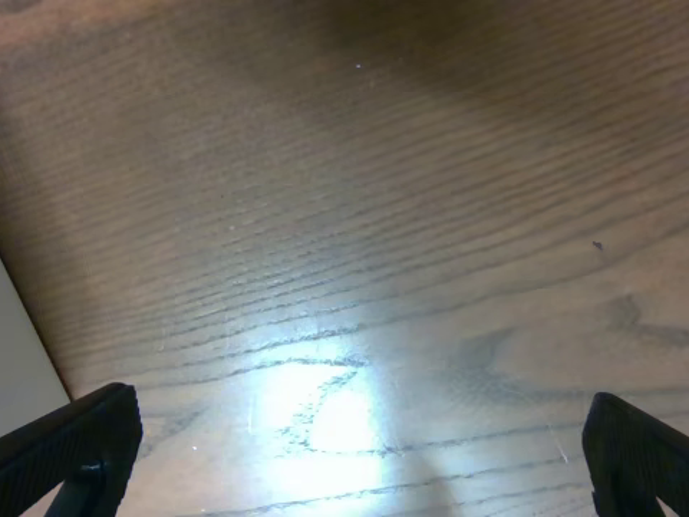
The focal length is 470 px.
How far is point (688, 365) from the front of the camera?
0.217 m

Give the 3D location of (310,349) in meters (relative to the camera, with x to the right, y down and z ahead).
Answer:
(-0.016, 0.044, 0.227)

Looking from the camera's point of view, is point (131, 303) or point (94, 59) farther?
point (131, 303)

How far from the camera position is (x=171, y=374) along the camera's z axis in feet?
0.771

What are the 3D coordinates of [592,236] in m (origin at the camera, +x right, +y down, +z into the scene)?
(0.112, -0.010, 0.207)

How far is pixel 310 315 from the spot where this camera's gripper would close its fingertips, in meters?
0.130

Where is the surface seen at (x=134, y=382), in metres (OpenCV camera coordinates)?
(-0.106, 0.063, 0.237)

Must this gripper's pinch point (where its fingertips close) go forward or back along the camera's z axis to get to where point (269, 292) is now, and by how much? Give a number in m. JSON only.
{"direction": "forward", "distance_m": 0.127}

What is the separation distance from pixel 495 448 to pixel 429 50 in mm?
192

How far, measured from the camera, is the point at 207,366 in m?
0.233

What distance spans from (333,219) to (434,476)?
142mm

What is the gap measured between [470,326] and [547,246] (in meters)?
0.051

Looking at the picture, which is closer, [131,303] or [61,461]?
[61,461]

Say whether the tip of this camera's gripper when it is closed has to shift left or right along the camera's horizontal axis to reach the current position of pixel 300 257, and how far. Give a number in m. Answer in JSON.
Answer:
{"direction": "left", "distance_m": 0.022}

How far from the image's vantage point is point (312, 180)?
0.210 m

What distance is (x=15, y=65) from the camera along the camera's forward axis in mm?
207

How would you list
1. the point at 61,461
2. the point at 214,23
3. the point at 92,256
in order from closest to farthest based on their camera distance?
the point at 61,461, the point at 214,23, the point at 92,256

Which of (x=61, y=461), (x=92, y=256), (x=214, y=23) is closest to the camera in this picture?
(x=61, y=461)

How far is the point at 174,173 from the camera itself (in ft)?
0.699

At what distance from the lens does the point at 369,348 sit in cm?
22.5

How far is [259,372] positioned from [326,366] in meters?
0.034

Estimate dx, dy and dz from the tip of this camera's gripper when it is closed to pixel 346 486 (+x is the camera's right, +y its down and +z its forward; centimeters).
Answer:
(-0.1, 8.4, 14.8)

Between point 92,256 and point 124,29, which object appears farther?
point 92,256

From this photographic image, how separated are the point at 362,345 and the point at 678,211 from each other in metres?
0.155

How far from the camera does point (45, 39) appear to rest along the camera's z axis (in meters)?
0.204

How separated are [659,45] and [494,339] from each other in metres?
0.144

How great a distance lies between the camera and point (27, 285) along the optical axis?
23.0cm
